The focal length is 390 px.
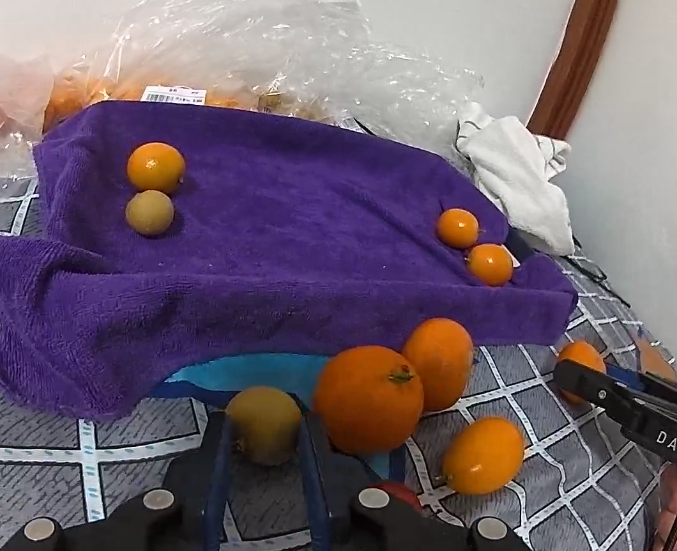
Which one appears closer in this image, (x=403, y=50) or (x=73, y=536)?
(x=73, y=536)

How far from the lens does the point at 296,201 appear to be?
266mm

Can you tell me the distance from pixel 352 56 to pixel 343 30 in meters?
0.039

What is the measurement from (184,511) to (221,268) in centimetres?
13.3

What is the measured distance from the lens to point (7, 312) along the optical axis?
9.5cm

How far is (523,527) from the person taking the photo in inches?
5.45

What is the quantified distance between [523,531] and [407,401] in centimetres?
9.4

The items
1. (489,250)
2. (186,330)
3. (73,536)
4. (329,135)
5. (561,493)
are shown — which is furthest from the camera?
(329,135)

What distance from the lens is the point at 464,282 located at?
10.53 inches

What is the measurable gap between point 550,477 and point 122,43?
46.2 cm

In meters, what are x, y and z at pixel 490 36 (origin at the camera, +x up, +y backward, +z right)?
(0.383, -0.510, 0.260)

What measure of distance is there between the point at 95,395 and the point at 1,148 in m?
0.200

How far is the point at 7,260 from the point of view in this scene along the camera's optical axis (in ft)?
0.312

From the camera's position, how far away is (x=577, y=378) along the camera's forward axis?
0.201 m

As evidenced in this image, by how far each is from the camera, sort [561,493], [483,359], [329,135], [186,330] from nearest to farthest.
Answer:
[186,330], [561,493], [483,359], [329,135]

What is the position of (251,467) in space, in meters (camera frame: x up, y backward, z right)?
(-0.065, -0.120, -0.028)

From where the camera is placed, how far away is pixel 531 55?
1.846 feet

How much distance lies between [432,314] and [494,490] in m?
0.087

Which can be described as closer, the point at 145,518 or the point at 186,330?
the point at 145,518

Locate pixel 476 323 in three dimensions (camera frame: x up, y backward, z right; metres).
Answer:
(-0.025, -0.211, 0.079)

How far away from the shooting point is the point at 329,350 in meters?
0.166

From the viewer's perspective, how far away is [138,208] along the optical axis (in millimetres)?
173

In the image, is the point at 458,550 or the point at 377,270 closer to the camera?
the point at 458,550
